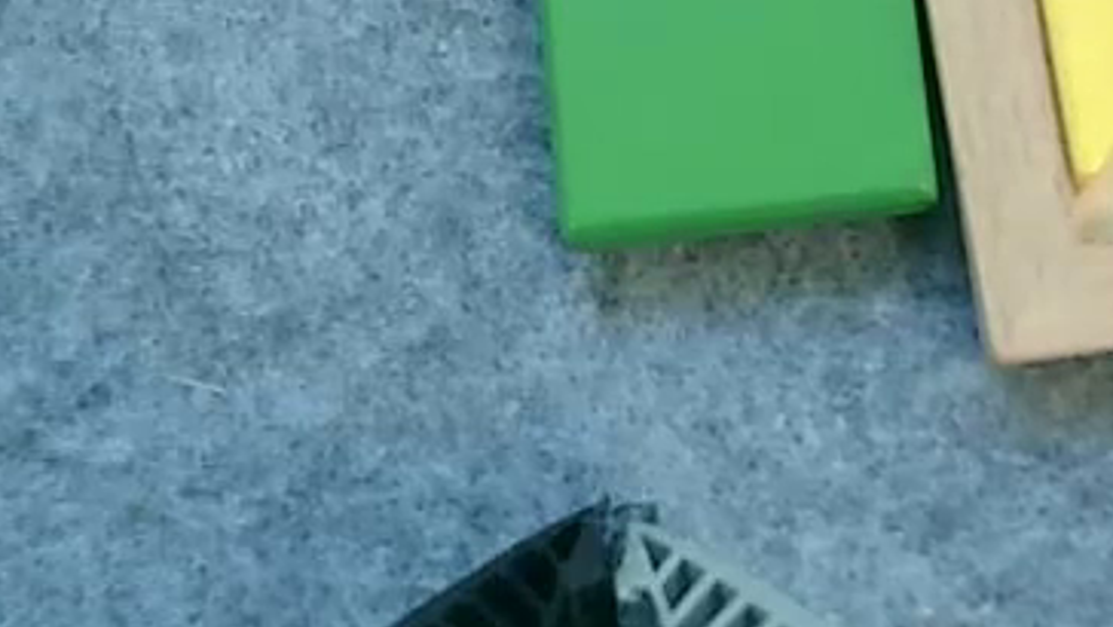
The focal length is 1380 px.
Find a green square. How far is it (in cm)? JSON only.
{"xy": [732, 4], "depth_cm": 12.4}
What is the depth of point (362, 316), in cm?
13.6
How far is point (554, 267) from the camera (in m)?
0.134
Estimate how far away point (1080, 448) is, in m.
0.126
